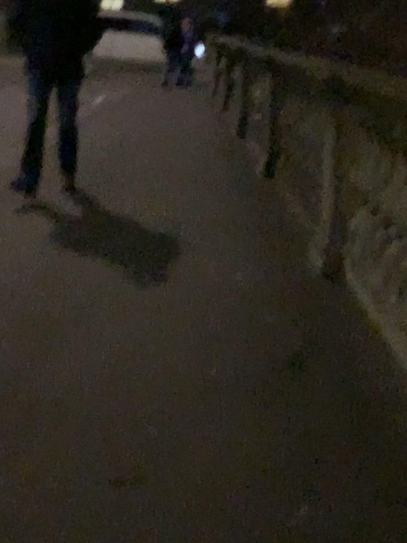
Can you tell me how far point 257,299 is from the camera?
4.65 meters

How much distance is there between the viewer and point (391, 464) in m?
2.97

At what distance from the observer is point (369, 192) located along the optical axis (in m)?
4.23

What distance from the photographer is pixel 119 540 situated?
8.51ft

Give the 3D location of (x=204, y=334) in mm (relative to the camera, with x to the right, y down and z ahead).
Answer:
(5, 266, 4154)

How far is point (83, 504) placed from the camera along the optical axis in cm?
277

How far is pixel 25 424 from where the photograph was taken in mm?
3315

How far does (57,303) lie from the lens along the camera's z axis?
182 inches

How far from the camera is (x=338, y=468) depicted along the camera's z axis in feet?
9.65

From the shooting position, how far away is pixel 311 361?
149 inches
